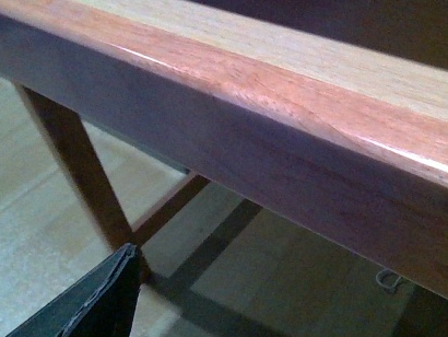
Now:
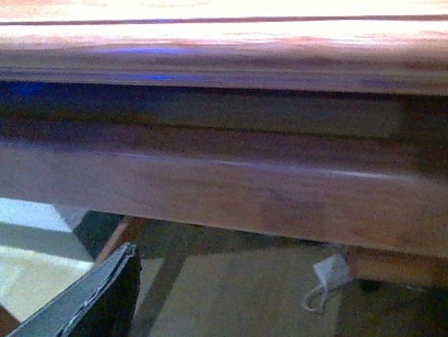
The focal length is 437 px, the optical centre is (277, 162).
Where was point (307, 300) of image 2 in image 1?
[381, 275]
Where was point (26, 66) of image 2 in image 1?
out of view
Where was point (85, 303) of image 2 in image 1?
on the gripper
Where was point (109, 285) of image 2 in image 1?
on the gripper
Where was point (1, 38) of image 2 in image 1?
out of view
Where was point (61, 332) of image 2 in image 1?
on the gripper
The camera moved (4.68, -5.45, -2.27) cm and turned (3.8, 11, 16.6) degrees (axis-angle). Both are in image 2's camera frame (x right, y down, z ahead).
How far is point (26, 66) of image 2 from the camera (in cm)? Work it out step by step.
In image 1: out of view, so can't triangulate
Depth by eye ≈ 17.6 cm
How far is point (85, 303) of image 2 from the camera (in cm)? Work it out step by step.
In image 1: it moves with the camera, so can't triangulate
Depth by eye ≈ 7.7 cm
